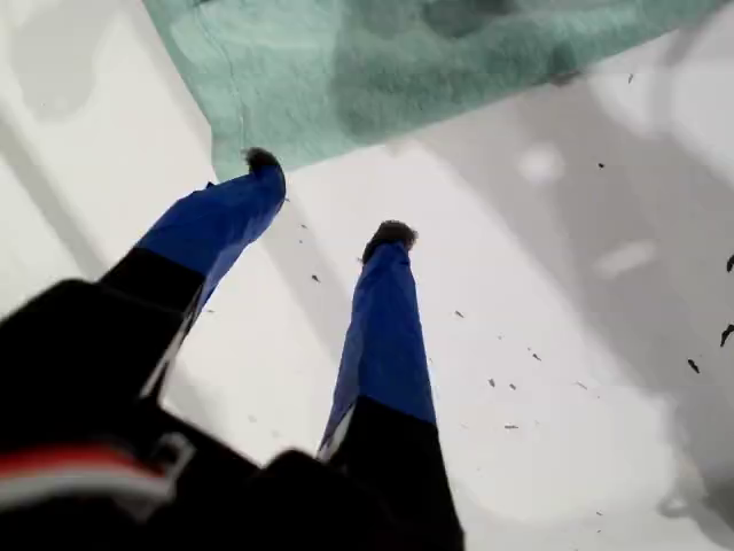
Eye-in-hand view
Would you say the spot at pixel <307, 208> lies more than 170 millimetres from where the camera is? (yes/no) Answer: Yes.
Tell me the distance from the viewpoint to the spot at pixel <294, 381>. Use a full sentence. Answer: The distance between the lens and the spot at pixel <294, 381> is 307 millimetres.
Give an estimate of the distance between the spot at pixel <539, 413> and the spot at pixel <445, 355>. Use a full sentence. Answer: The distance separating the spot at pixel <539, 413> and the spot at pixel <445, 355> is roughly 46 millimetres.
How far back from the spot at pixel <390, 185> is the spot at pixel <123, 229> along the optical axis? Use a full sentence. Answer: From the viewpoint, the spot at pixel <123, 229> is farther than the spot at pixel <390, 185> by approximately 92 millimetres.
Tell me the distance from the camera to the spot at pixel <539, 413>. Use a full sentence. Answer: The camera depth at the spot at pixel <539, 413> is 239 millimetres.
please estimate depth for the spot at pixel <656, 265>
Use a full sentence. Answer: The estimated depth of the spot at pixel <656, 265> from the camera is 180 millimetres.
